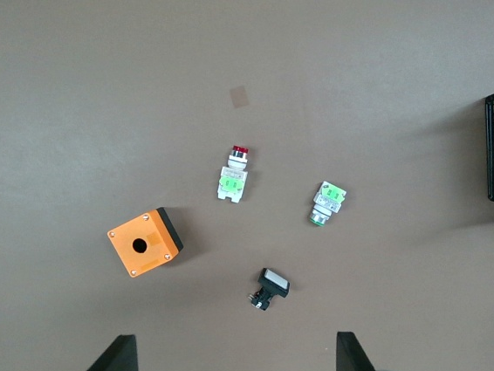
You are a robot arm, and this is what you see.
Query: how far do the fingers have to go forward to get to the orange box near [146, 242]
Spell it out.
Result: thirty-two centimetres
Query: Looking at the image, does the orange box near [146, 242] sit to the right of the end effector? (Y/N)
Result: N
